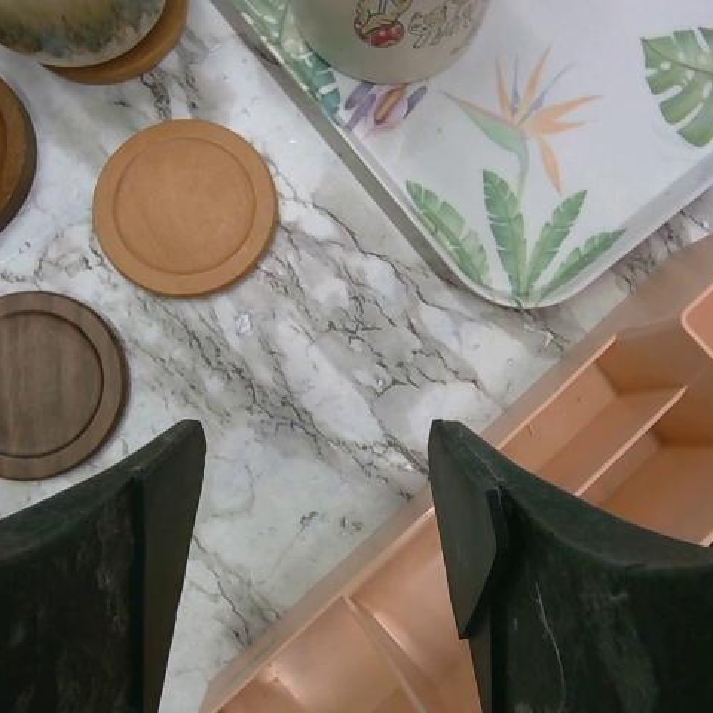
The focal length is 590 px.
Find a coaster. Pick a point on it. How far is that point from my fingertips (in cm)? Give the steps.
Where the fingertips would meet: at (316, 431), depth ≈ 14.9 cm
Coaster: at (186, 196), depth ≈ 28.7 cm
Ahead = object depth − fingertip depth = 28.7 − 14.9 = 13.8 cm
Right of the fingertips ≈ -7.0 cm
Down from the fingertips ≈ -9.8 cm
Distance = √(ahead² + right² + down²) = √(13.8² + (-7.0)² + (-9.8)²) = 18.3 cm
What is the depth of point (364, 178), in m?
0.297
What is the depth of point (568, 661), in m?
0.067
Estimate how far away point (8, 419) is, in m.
0.272
